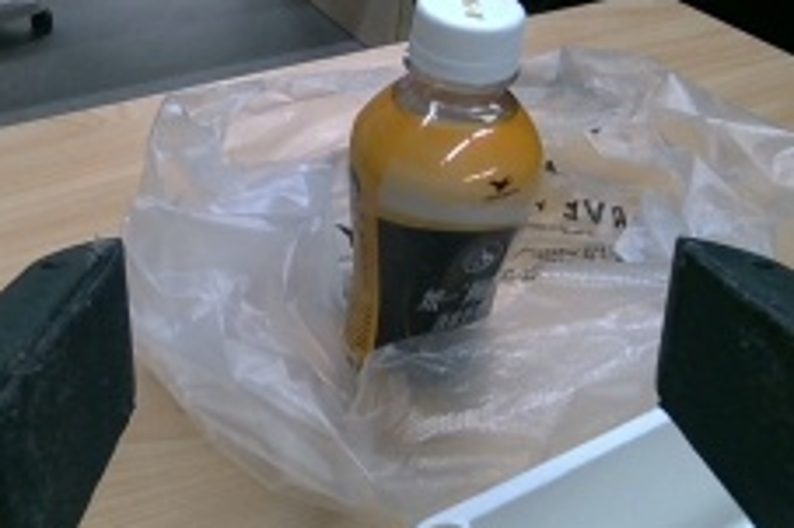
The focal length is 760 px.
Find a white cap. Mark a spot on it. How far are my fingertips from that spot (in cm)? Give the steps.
Where the fingertips would meet: pixel (383, 291), depth ≈ 11.4 cm
White cap: pixel (463, 50), depth ≈ 19.6 cm
Ahead = object depth − fingertip depth = 19.6 − 11.4 = 8.2 cm
Right of the fingertips ≈ 2.8 cm
Down from the fingertips ≈ -5.7 cm
Total distance = √(ahead² + right² + down²) = √(8.2² + 2.8² + (-5.7)²) = 10.4 cm
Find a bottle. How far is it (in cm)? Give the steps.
Position in the image: (445, 138)
Edges: (350, 175), (536, 178)
Span in pixels = √((536 − 350)² + (178 − 175)²) = 186 px
Actual span ≈ 5.3 cm
Depth = focal length × actual span / span in pixels = 760 × 5.3 / 186 = 21.7 cm
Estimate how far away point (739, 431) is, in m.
0.09
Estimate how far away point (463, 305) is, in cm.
24.4
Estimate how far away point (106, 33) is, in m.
1.88
